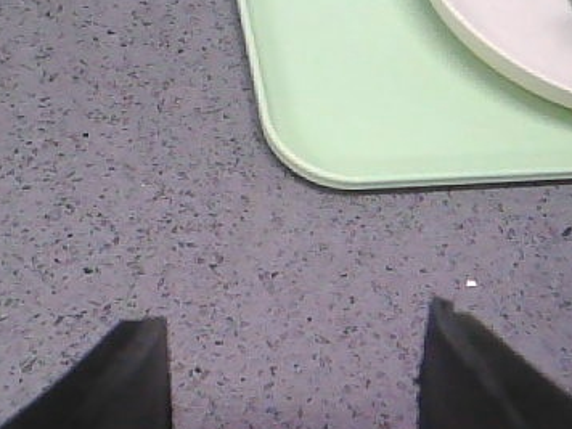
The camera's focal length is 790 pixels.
1. What's the camera depth reading for the spot at pixel column 344, row 288?
29.7cm
2. In this picture, how far from the camera is the spot at pixel column 180, row 31?
35.5cm
3. Which is the more faraway one, the spot at pixel column 412, row 0 or the spot at pixel column 220, row 357?
The spot at pixel column 412, row 0
4. How far away does the spot at pixel column 373, row 257 sit from the point where this was shot?
30.7cm
